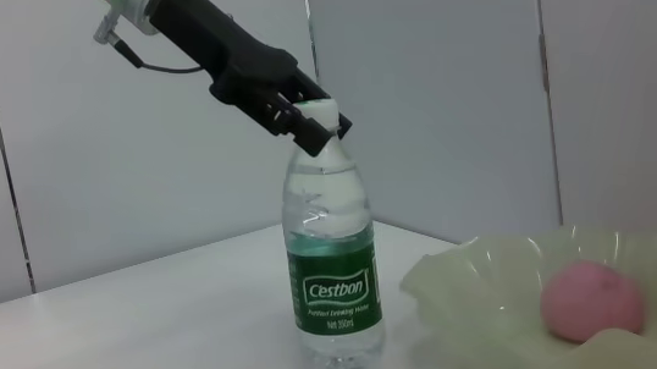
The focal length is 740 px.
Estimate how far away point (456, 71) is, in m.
0.726
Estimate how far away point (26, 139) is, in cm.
83.9
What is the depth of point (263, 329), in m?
0.642
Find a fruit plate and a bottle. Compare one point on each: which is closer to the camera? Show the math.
Fruit plate: at (476, 291), depth ≈ 58.0 cm
Bottle: at (327, 220), depth ≈ 48.0 cm
Depths: 48.0 < 58.0
Answer: bottle
